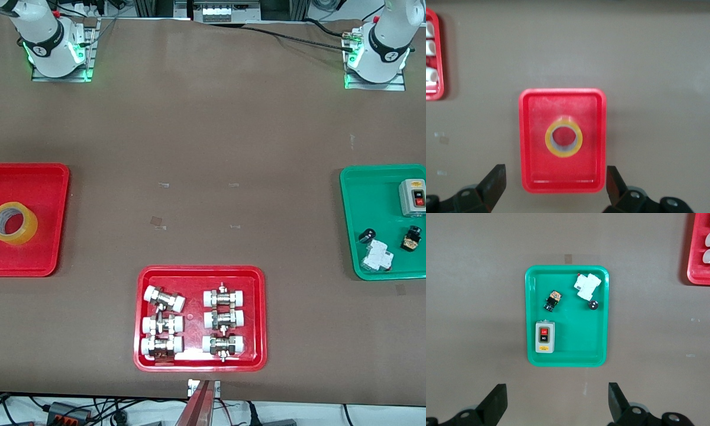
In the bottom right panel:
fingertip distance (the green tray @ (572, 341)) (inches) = 16.9
